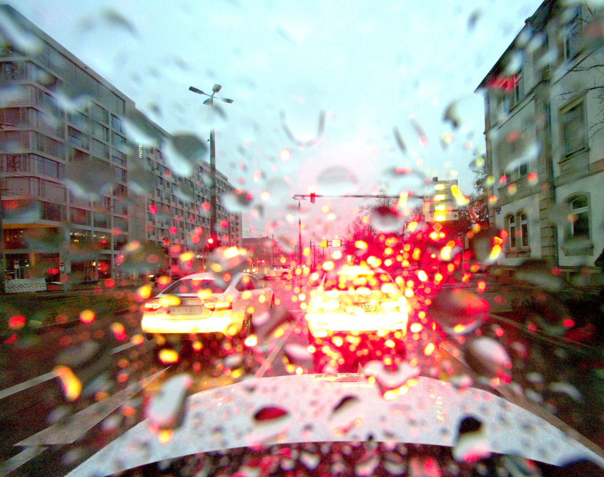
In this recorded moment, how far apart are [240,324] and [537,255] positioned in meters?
14.5

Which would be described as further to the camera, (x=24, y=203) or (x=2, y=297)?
(x=24, y=203)

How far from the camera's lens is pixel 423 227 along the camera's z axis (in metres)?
15.9

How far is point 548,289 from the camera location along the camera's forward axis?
1145 centimetres

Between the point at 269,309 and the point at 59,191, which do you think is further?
the point at 59,191

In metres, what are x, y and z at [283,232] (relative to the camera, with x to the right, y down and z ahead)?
(-2.76, -0.91, 49.72)

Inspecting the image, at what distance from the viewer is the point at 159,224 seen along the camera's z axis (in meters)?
68.1

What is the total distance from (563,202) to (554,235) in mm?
1419

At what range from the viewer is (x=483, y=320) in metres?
7.23

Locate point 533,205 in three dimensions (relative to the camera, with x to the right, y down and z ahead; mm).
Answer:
(11248, -1613, 13433)

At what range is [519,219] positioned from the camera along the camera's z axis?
14612 mm

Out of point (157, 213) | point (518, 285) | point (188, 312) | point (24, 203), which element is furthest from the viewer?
point (157, 213)

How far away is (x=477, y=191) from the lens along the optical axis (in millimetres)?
14798

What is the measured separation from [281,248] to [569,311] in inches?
1781

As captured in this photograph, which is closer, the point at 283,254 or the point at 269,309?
the point at 269,309

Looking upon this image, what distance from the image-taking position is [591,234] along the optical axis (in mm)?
10179

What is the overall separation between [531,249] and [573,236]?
7.38ft

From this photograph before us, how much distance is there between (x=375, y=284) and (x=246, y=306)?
8.70ft

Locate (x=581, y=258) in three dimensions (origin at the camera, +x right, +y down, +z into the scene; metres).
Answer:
(11.18, 0.77, 10.68)

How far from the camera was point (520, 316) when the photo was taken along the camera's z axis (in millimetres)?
6619

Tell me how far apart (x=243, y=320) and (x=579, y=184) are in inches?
538

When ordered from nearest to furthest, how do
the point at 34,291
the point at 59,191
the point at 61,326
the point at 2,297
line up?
the point at 61,326
the point at 2,297
the point at 34,291
the point at 59,191

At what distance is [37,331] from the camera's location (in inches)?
299
